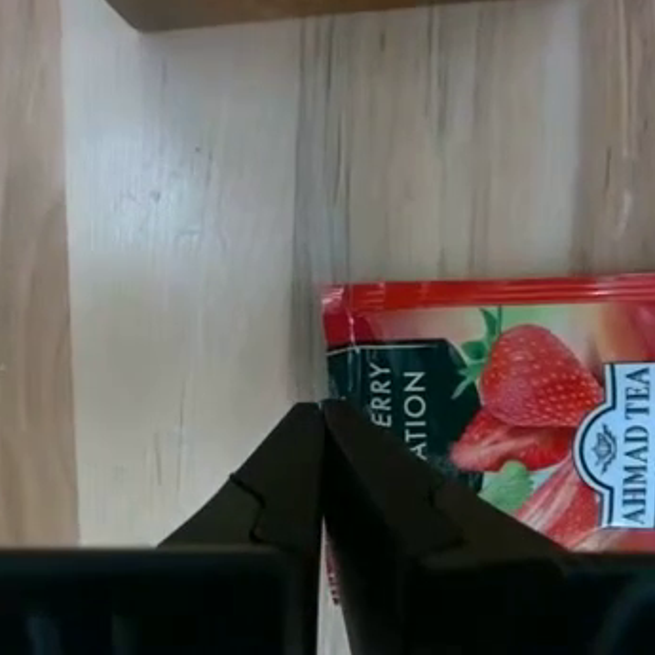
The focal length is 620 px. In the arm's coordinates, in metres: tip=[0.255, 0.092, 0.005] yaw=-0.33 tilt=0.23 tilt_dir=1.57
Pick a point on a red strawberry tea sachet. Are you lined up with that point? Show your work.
Red strawberry tea sachet: at (536, 378)
Spot straight below the gripper: (324, 409)
Error right in the image ≈ 0.038 m
Error up in the image ≈ 0.009 m
Image right, in the arm's axes = (cos(yaw), sin(yaw)) = (cos(-0.33), sin(-0.33)) = (0.946, -0.324)
Image up, in the arm's axes = (-sin(yaw), cos(yaw)) = (0.324, 0.946)
Move = error right × image right + error up × image up = 0.038 × (0.946, -0.324) + 0.009 × (0.324, 0.946) = (0.039, -0.004) m
New position = tip + move = (0.255, 0.092) + (0.039, -0.004) = (0.294, 0.088) m
Distance to move = √(0.039² + (-0.004)²) = 0.039 m
Lined up (within 0.02 m)? 0.039 ≥ 0.02, so no
